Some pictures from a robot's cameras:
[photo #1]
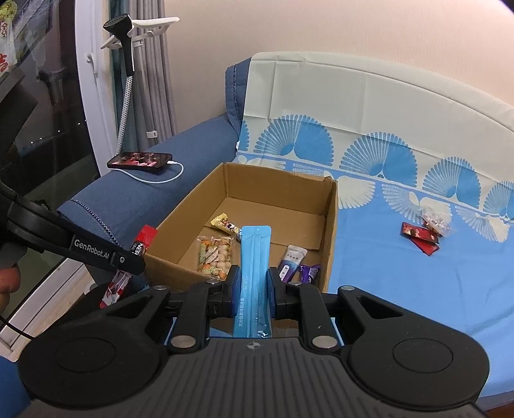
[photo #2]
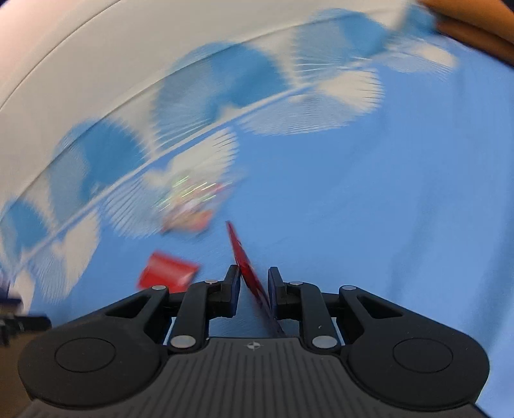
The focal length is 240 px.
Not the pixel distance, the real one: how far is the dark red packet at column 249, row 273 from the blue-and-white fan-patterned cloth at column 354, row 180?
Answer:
144 millimeters
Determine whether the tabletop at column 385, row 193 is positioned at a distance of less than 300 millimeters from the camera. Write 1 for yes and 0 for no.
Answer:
1
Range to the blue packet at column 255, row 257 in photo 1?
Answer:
145 millimeters
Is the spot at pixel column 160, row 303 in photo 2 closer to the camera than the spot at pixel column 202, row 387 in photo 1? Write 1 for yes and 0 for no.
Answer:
0
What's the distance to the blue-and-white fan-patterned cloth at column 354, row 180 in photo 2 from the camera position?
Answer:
238 millimeters
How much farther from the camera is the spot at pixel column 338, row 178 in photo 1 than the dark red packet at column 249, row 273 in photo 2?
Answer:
529 millimeters
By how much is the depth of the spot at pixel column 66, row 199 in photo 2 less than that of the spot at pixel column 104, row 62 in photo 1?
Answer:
412 millimeters
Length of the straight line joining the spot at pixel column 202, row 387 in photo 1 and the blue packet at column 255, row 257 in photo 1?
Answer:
106 millimeters
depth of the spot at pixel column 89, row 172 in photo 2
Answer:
389 millimeters
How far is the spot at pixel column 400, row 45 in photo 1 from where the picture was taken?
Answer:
614 millimeters
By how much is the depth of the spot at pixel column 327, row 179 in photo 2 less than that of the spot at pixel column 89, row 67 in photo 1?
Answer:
544 millimeters
